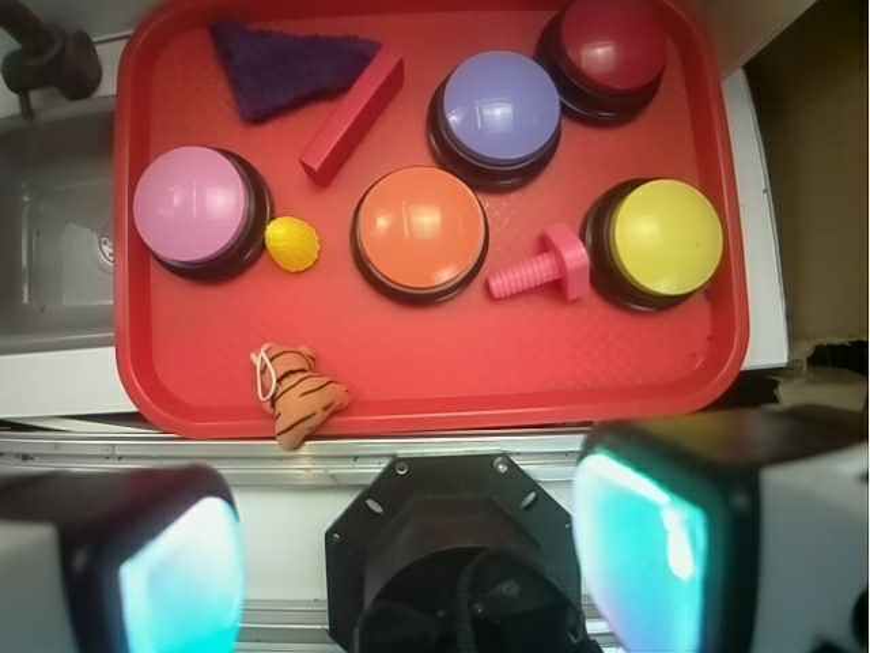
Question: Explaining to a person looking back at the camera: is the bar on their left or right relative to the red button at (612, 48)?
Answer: right

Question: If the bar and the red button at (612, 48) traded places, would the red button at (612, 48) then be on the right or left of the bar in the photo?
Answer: left

